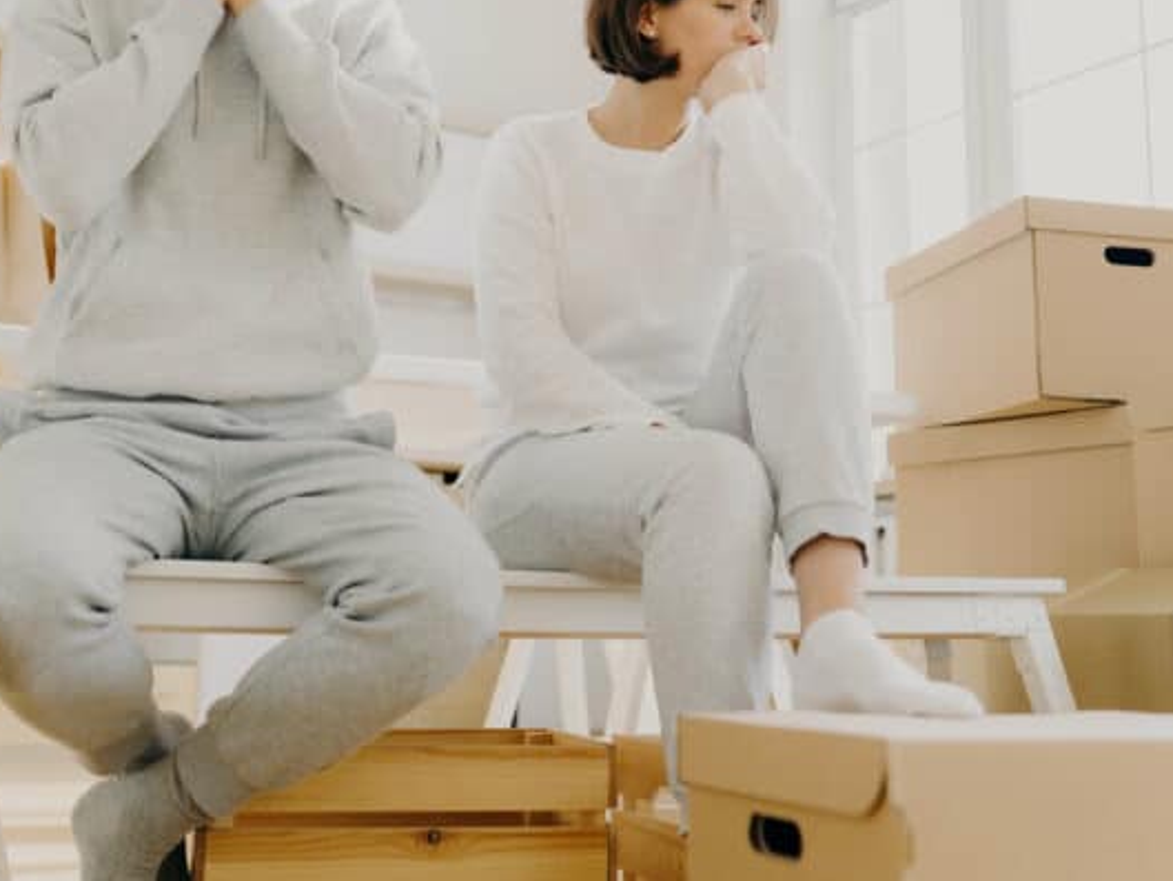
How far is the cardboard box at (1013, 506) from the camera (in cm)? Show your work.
Edges: (895, 495), (1135, 495)
True size ~ 29.3 cm
Size in the image = 1135 - 895 = 240 px
Focal length ~ 1590 px
Distance from the camera = focal length * true size / size in the image = 1590 * 29.3 / 240 = 194.1 cm
